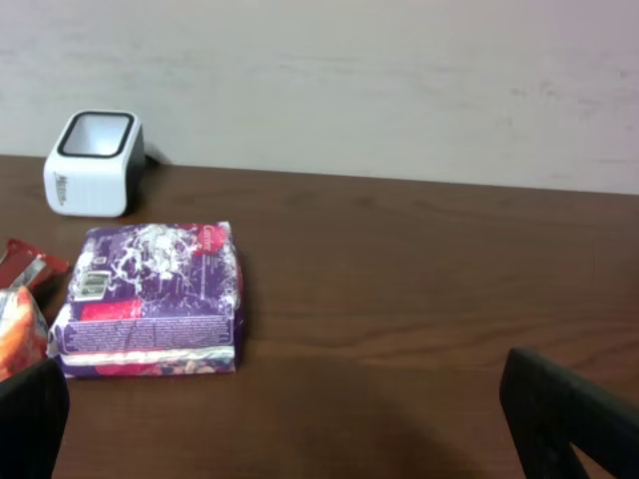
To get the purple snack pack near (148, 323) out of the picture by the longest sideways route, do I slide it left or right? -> Right
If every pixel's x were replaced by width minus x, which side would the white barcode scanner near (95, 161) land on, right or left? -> Right
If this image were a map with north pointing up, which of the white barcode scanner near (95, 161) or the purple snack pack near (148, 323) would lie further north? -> The white barcode scanner
